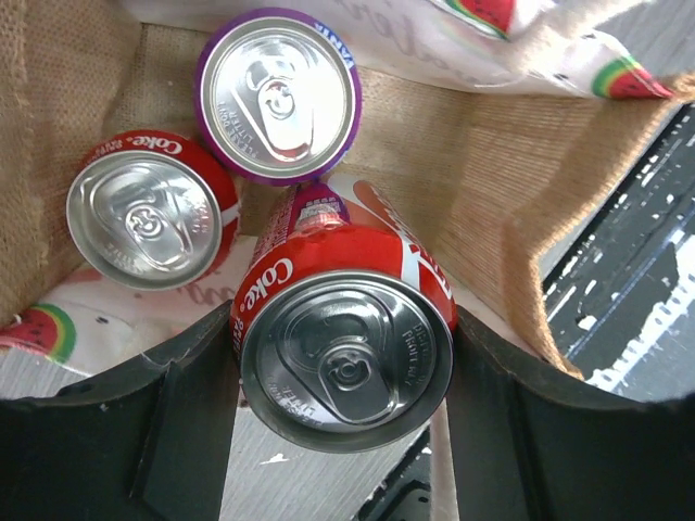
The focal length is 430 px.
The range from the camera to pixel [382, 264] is 10.8 centimeters.
